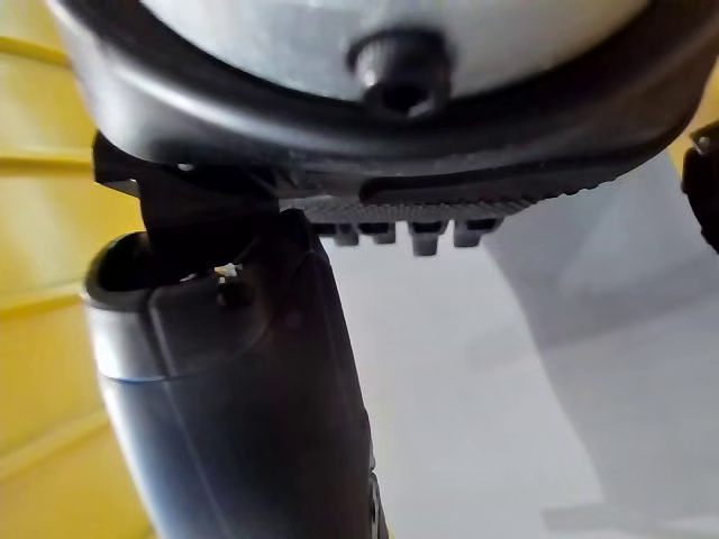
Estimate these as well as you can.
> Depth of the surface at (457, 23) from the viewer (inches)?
2.0 in
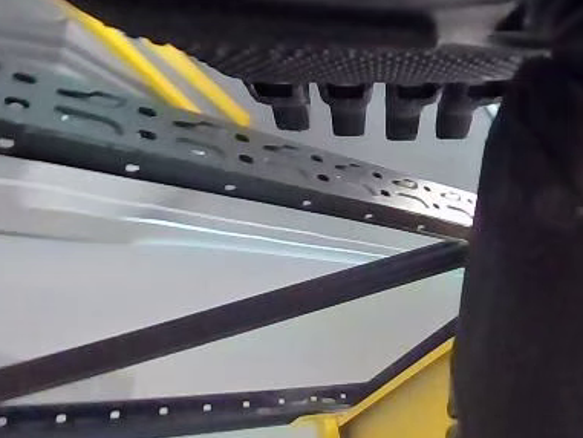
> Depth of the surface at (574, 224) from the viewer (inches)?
1.9 in
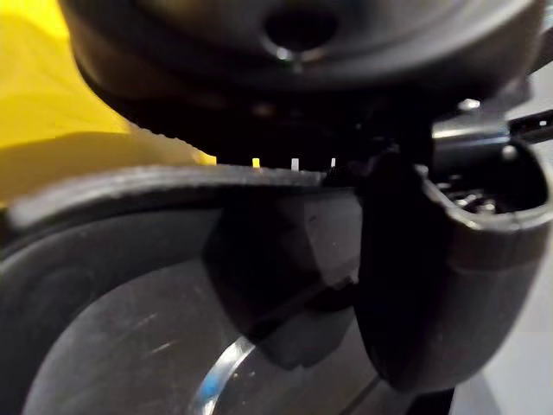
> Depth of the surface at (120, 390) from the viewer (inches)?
2.4 in
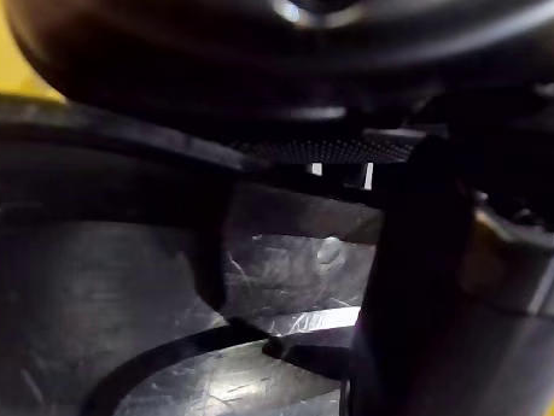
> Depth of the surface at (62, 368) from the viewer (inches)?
4.1 in
